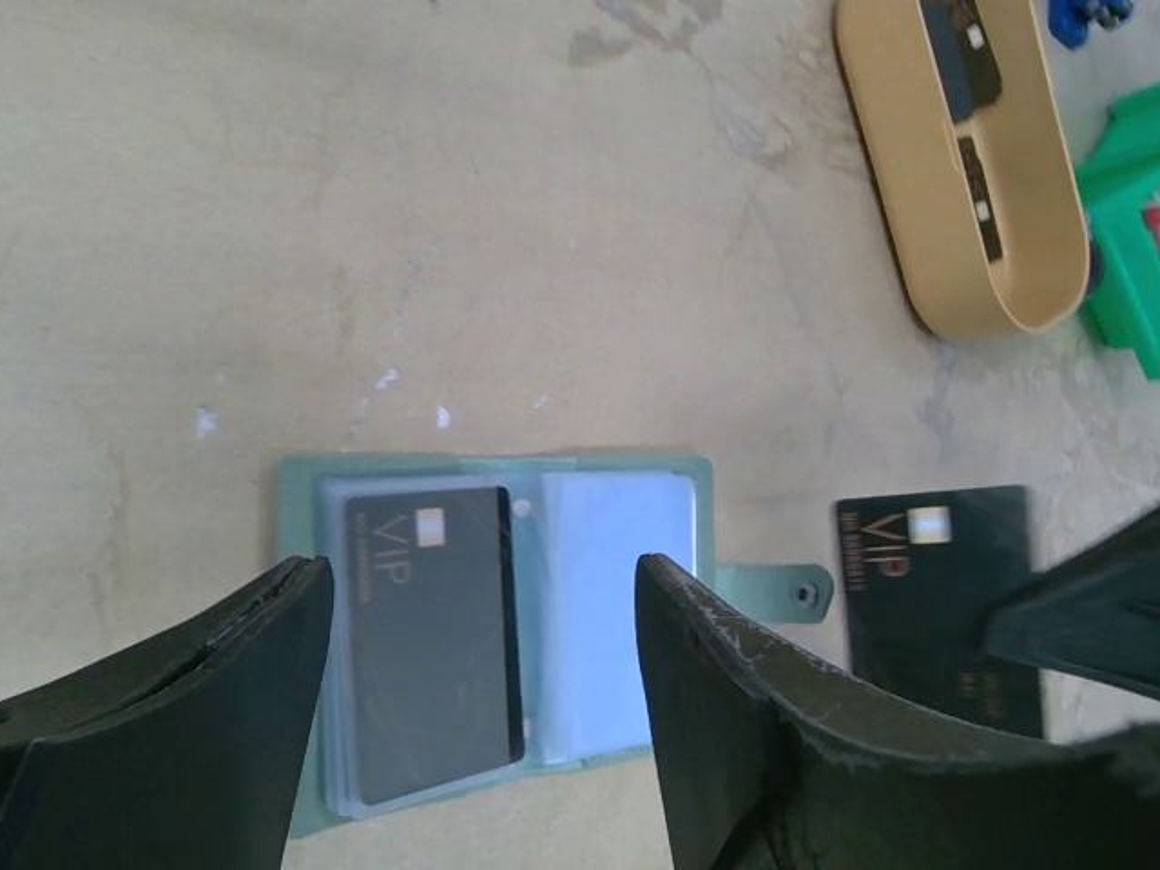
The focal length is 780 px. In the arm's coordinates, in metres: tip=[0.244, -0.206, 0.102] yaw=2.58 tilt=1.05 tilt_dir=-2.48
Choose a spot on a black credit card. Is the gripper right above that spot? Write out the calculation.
Black credit card: pixel (432, 566)
Going straight down, the gripper lands at: (332, 560)
Error right in the image ≈ 0.026 m
Error up in the image ≈ -0.002 m
Image right, in the arm's axes = (cos(yaw), sin(yaw)) = (cos(2.58), sin(2.58)) = (-0.846, 0.533)
Image up, in the arm's axes = (-sin(yaw), cos(yaw)) = (-0.533, -0.846)
Move = error right × image right + error up × image up = 0.026 × (-0.846, 0.533) + (-0.002) × (-0.533, -0.846) = (-0.021, 0.016) m
New position = tip + move = (0.244, -0.206) + (-0.021, 0.016) = (0.223, -0.190) m
Length of the move = √((-0.021)² + 0.016²) = 0.026 m
Lined up (within 0.02 m)? 0.026 ≥ 0.02, so no
